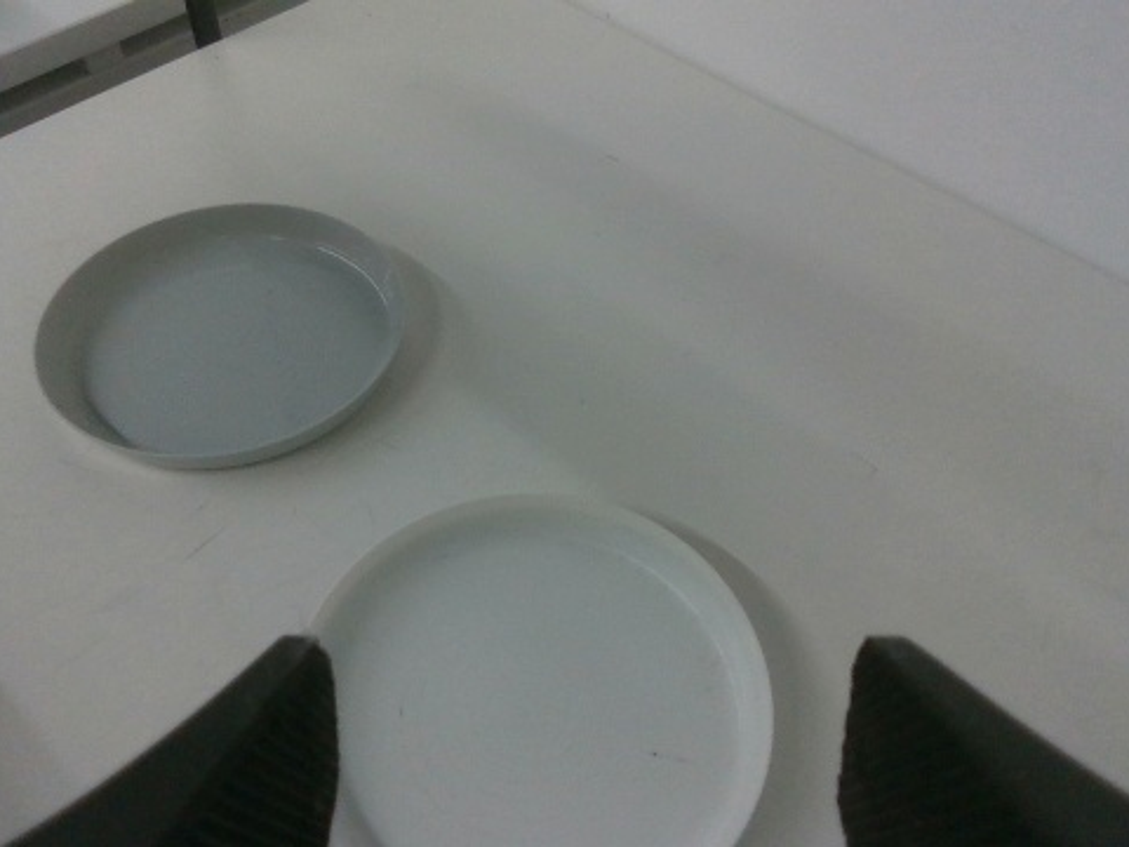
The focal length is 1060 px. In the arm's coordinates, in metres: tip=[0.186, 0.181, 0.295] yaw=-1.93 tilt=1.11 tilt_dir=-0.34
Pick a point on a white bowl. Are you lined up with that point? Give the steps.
White bowl: pixel (544, 671)
Where the gripper would land if lowered straight down: below the picture
Gap right in the picture ≈ -0.012 m
Gap up in the picture ≈ 0.168 m
Picture right, in the arm's axes = (cos(yaw), sin(yaw)) = (cos(-1.93), sin(-1.93)) = (-0.352, -0.936)
Picture up, in the arm's axes = (-sin(yaw), cos(yaw)) = (0.936, -0.352)
Move = gap right × picture right + gap up × picture up = -0.012 × (-0.352, -0.936) + 0.168 × (0.936, -0.352) = (0.161, -0.048) m
Target = tip + move = (0.186, 0.181) + (0.161, -0.048) = (0.347, 0.133) m
Length of the move = √(0.161² + (-0.048)²) = 0.168 m
Lined up (within 0.02 m)? 0.168 ≥ 0.02, so no
